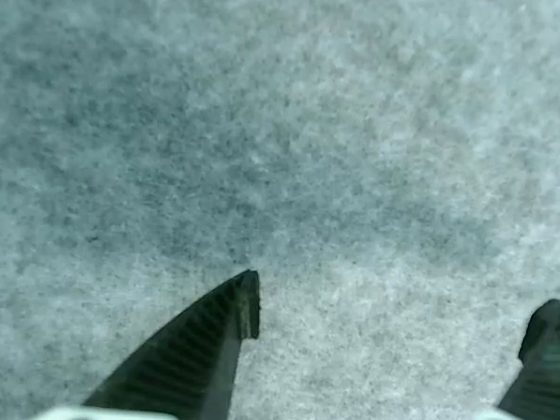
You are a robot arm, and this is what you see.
Q: distance between the spot at pixel <326, 56> and the spot at pixel <66, 281> (centimeters)? -> Around 9.8 centimetres.
what is distance of the spot at pixel <447, 54> to the camera
Use centimeters. -> Around 11.1 centimetres.
Need depth of the spot at pixel <326, 56> from the camera. Use centimeters. -> Around 11.0 centimetres.
I want to know how far the spot at pixel <273, 110> is from the camera. Use centimeters. -> Around 11.4 centimetres.
What's the z-distance of the spot at pixel <327, 95> from the camera (centimeters)? -> Around 11.2 centimetres.
Find the depth of the spot at pixel <323, 226>. Use centimeters. -> Around 12.2 centimetres.
How far are the spot at pixel <261, 303> and the spot at pixel <323, 226> from each other (centimeters)? -> Around 3.0 centimetres.
How far from the camera would you say the spot at pixel <261, 303> is (centimeters)? -> Around 12.8 centimetres.
